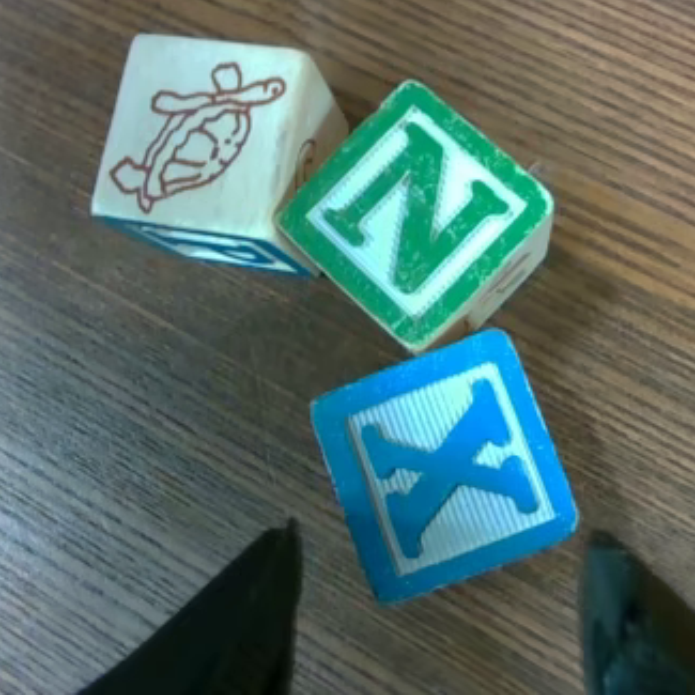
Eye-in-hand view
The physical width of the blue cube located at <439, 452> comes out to 1.2 in.
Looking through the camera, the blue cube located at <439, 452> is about 3.7 in away.
